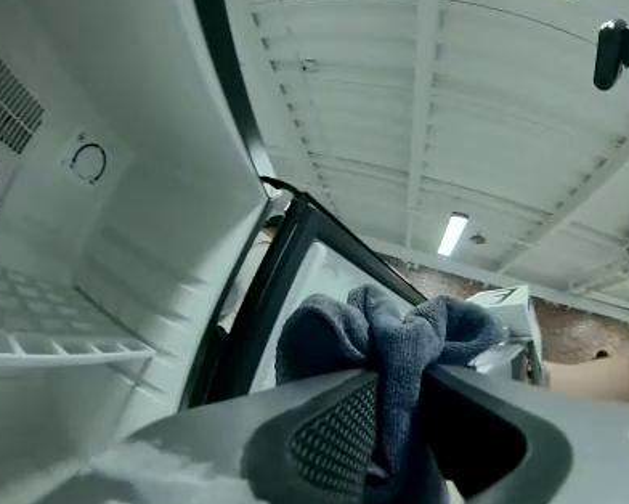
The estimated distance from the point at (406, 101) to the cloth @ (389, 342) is 2.23 meters.
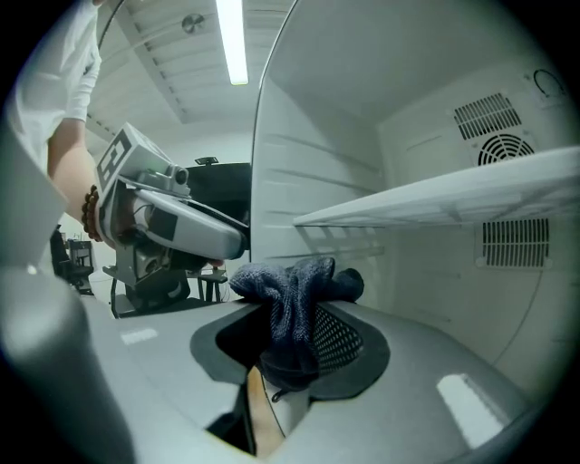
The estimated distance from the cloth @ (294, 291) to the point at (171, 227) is 0.10 meters.
